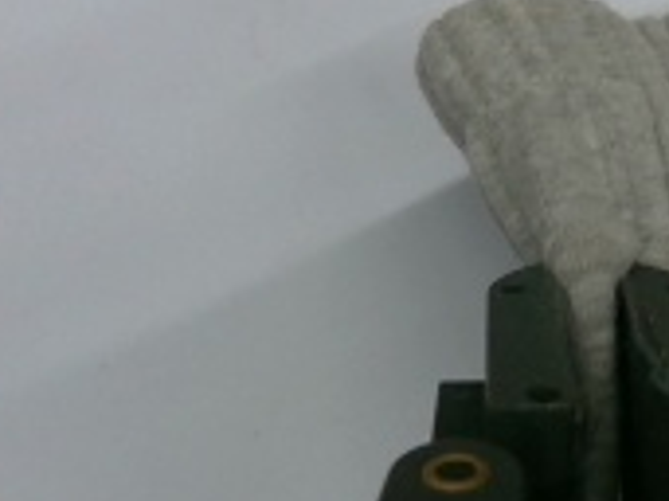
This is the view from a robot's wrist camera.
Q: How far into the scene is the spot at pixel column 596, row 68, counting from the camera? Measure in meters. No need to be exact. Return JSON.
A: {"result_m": 0.15}
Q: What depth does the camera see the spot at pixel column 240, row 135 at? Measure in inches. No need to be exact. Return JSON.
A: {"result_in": 7}
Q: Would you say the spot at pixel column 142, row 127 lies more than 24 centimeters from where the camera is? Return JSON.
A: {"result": false}
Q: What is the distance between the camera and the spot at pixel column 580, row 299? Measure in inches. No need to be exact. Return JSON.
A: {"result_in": 4}
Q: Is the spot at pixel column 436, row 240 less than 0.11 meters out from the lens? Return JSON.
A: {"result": false}
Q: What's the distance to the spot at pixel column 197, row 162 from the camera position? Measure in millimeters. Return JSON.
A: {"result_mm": 172}
